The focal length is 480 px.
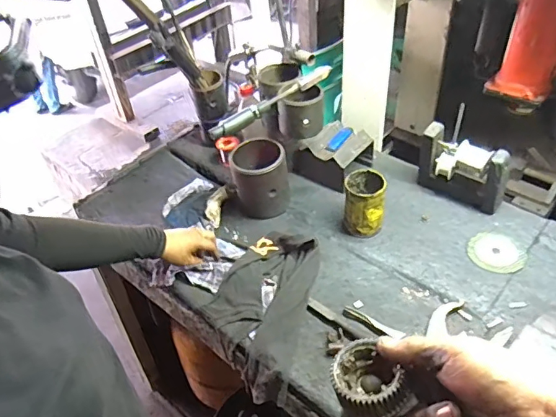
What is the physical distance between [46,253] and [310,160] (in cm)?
58.0

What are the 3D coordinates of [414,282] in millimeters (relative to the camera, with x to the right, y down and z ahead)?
(246, 134, 867)

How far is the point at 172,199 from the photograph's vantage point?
1.09 m

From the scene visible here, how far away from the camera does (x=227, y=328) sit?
826 mm

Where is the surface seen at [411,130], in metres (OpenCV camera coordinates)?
(0.433, -0.252, 1.577)

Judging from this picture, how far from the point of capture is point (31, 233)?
682mm

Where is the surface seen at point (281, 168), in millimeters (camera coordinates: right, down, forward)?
(6, -80, 960)

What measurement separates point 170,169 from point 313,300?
526 millimetres

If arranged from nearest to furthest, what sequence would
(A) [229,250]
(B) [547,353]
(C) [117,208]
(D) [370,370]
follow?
(D) [370,370] → (B) [547,353] → (A) [229,250] → (C) [117,208]

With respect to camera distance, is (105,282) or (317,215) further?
(105,282)

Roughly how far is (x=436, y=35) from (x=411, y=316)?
883 mm

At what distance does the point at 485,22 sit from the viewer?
1.08 m

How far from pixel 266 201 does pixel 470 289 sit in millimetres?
412

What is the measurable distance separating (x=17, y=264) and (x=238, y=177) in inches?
19.87

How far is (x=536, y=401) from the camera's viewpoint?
0.33m

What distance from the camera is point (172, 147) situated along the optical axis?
1.23 m

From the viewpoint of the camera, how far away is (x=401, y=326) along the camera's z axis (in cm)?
79.9

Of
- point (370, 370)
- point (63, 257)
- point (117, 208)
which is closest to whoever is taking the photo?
point (370, 370)

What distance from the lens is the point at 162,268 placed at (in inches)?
37.04

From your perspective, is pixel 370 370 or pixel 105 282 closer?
pixel 370 370

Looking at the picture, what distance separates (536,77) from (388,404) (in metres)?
0.90

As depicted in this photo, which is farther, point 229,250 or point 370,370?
point 229,250

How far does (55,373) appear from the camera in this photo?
0.41 m
